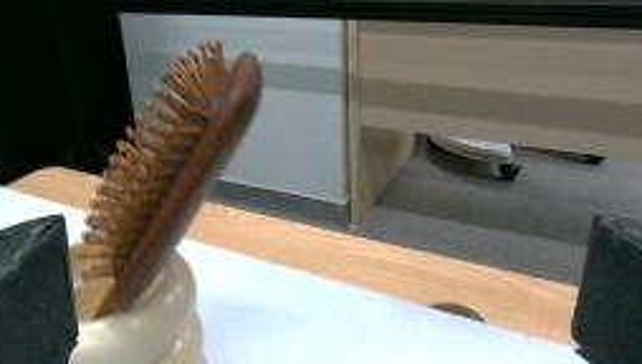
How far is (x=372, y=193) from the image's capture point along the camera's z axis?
1750mm

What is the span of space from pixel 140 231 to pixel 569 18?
905 mm

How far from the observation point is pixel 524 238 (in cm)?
158.1

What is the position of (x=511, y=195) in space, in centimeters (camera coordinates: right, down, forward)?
(59.9, 4.6, 179.3)

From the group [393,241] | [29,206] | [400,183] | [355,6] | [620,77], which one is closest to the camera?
[29,206]

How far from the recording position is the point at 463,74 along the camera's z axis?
53.75 inches

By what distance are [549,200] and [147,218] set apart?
5.666 ft

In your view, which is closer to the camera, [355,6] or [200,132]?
[200,132]

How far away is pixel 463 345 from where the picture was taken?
36.7 cm

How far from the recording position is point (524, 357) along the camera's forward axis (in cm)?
35.6

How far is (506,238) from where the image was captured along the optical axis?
158.4 cm

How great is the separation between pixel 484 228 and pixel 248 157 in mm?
730

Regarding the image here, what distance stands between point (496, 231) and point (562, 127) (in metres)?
0.401

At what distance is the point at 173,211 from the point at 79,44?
139.5 centimetres

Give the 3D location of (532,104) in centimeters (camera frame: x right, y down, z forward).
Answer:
(48.8, -17.8, 133.1)

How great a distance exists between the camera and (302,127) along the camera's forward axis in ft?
5.179

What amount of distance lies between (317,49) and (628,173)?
3.819 ft

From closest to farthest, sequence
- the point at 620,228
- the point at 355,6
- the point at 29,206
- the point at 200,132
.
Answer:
the point at 620,228 → the point at 200,132 → the point at 29,206 → the point at 355,6

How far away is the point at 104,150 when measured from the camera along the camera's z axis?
155.4 cm

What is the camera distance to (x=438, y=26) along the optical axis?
133.3cm

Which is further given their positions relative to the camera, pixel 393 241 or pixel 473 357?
pixel 393 241

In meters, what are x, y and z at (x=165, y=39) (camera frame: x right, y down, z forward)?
(-0.472, -0.431, 1.639)

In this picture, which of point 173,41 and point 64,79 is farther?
point 173,41
